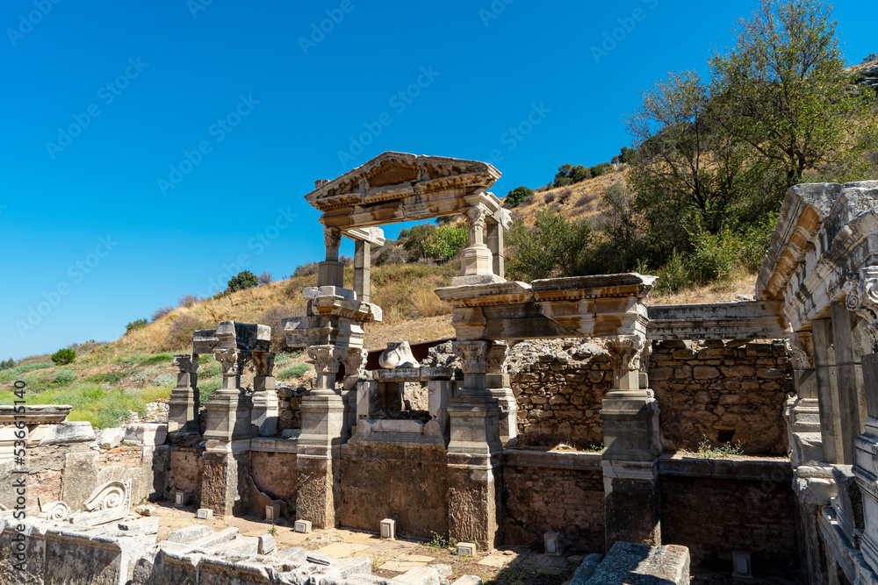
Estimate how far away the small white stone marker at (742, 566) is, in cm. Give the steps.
Opposite edges: (742, 551), (742, 578)
True span across the view ~ 33.8 cm
Span in pixels = 578 - 551 = 27 px
Focal length ~ 520 px
Distance = focal length * true span / span in pixels = 520 * 33.8 / 27 = 651.0 cm
